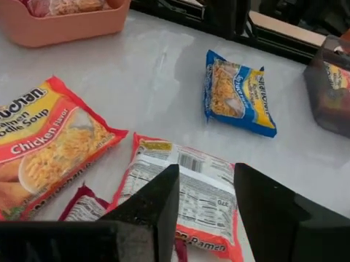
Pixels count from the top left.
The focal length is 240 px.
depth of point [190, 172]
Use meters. 0.255 m
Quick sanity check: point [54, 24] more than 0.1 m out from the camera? Yes
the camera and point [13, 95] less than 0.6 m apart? Yes
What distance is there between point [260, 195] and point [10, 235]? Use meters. 0.066 m
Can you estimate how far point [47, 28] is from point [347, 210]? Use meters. 0.484 m
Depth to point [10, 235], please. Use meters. 0.036 m
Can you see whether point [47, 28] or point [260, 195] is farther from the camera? Point [47, 28]
